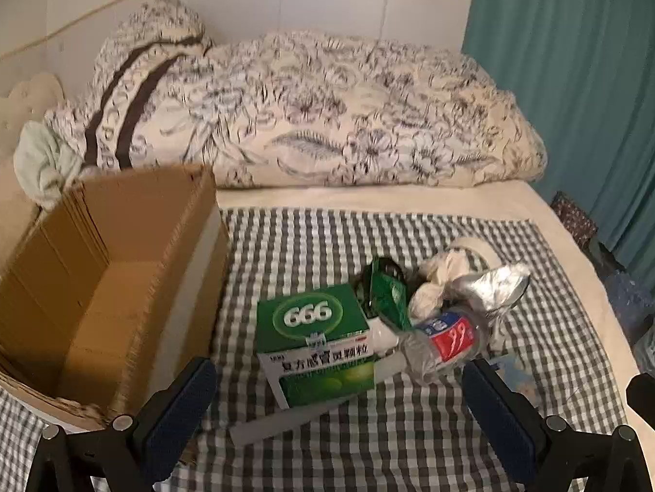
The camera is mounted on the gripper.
<question>Camera-to-brown cardboard box at (103, 305) range?</question>
<answer>Somewhere near 31.3 centimeters.</answer>
<question>Judging by the image, how wide do you think the green medicine box at (313, 337) is?</question>
<answer>That'd be about 8.8 centimeters.</answer>
<question>Range to the green medicine box at (313, 337)?</question>
<answer>Looks like 22.5 centimeters.</answer>
